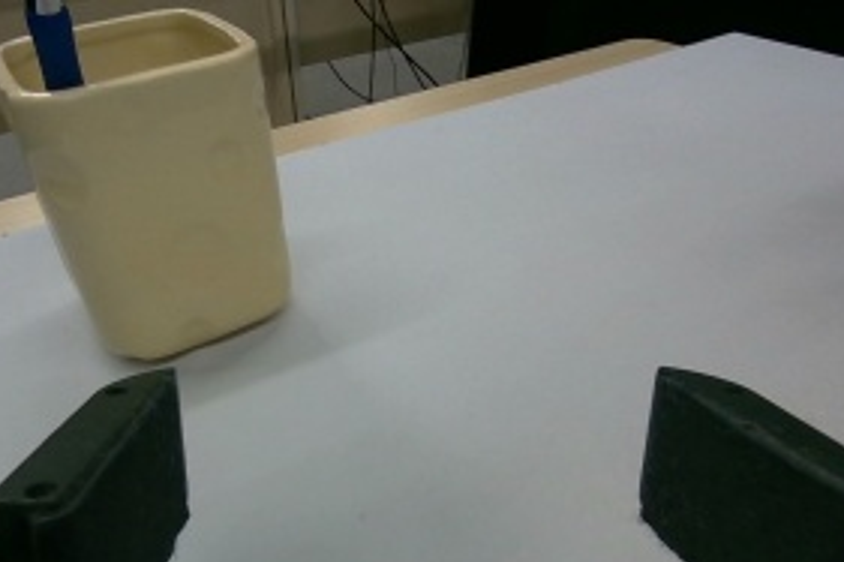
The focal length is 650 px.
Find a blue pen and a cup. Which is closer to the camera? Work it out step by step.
Blue pen: at (52, 43), depth: about 18.8 cm
Cup: at (151, 187), depth: about 21.7 cm
Comparison: 18.8 < 21.7
Closer: blue pen
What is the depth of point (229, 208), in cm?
23.6
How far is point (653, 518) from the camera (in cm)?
9.6
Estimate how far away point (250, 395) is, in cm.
25.0
